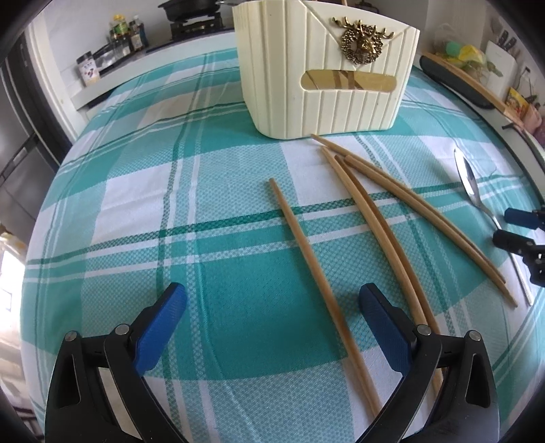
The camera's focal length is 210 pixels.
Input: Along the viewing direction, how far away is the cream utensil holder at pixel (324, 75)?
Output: 12.8 centimetres
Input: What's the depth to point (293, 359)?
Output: 9.4 centimetres
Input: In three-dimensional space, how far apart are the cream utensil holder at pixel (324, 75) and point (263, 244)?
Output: 13.5 centimetres
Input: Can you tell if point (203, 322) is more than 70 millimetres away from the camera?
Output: yes
